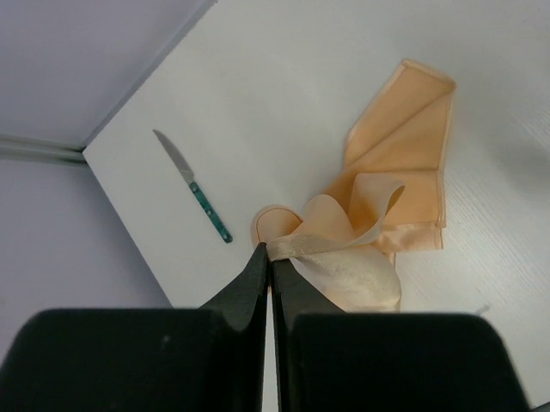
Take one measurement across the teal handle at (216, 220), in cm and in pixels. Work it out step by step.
True span ~ 11.6 cm
Opposite edges: (191, 182), (230, 242)
Apparent span = sqrt((230 - 191)**2 + (242 - 182)**2) = 72 px
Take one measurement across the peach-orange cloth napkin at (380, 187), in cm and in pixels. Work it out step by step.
True span ~ 17.3 cm
Opposite edges: (344, 153), (442, 246)
Apparent span = sqrt((442 - 344)**2 + (246 - 153)**2) = 135 px
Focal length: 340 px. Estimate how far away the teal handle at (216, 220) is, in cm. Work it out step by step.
Distance = focal length * true span / apparent span = 340 * 11.6 / 72 = 54.8 cm
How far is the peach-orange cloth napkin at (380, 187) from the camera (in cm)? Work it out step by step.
Distance = focal length * true span / apparent span = 340 * 17.3 / 135 = 43.6 cm
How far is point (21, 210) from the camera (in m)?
0.493
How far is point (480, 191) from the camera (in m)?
0.405
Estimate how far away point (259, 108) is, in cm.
50.3
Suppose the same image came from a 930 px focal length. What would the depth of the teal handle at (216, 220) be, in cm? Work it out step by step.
Distance = focal length * true span / apparent span = 930 * 11.6 / 72 = 149.8 cm
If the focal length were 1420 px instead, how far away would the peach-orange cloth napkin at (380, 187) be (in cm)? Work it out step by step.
Distance = focal length * true span / apparent span = 1420 * 17.3 / 135 = 182.0 cm
